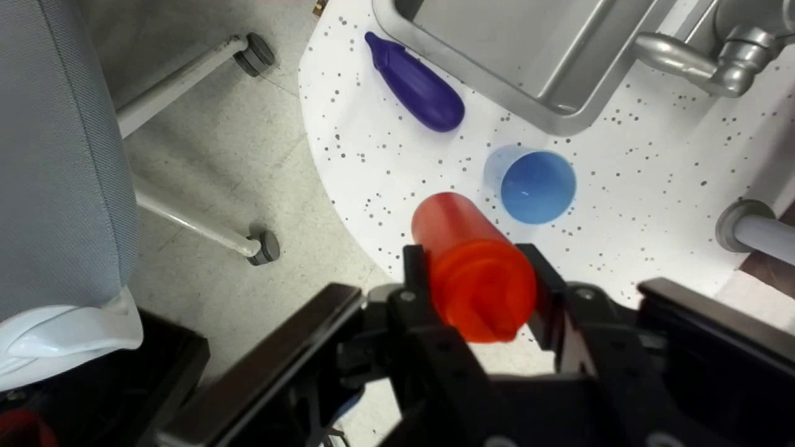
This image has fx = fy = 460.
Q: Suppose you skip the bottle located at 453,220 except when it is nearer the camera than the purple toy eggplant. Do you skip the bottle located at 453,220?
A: no
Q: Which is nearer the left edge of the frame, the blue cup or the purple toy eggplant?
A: the purple toy eggplant
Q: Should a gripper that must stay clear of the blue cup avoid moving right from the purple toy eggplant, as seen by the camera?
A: yes
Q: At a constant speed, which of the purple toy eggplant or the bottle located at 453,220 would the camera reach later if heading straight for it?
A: the purple toy eggplant
